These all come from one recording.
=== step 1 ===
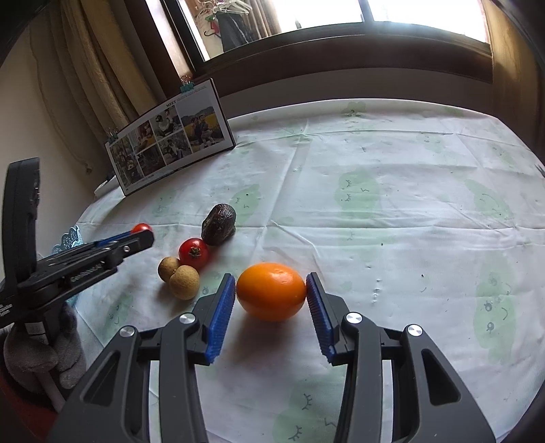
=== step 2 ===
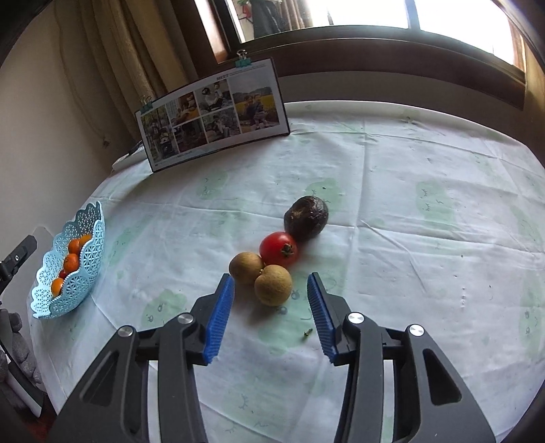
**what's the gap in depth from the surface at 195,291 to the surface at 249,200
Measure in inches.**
2.6 inches.

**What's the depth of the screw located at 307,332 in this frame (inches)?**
4.9 inches.

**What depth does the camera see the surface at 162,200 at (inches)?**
11.5 inches.

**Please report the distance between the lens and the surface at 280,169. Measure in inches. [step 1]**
10.1 inches.

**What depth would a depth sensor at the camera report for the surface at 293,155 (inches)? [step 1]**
10.7 inches.

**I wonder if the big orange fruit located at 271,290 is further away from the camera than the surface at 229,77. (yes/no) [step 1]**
No.

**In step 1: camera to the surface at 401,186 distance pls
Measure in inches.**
6.9 inches.

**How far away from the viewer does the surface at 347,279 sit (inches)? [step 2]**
5.6 inches.

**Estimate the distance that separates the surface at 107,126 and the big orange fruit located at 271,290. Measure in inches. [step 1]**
41.4 inches.

